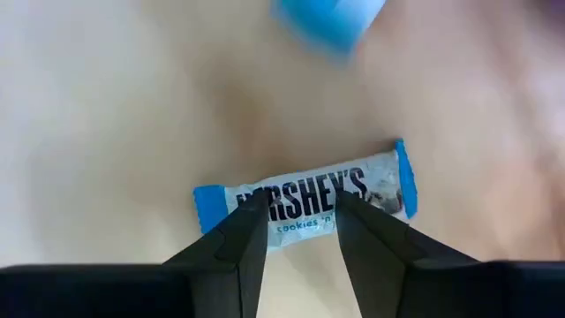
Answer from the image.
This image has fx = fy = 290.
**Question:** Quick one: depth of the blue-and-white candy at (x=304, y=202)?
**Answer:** About 11.1 centimetres.

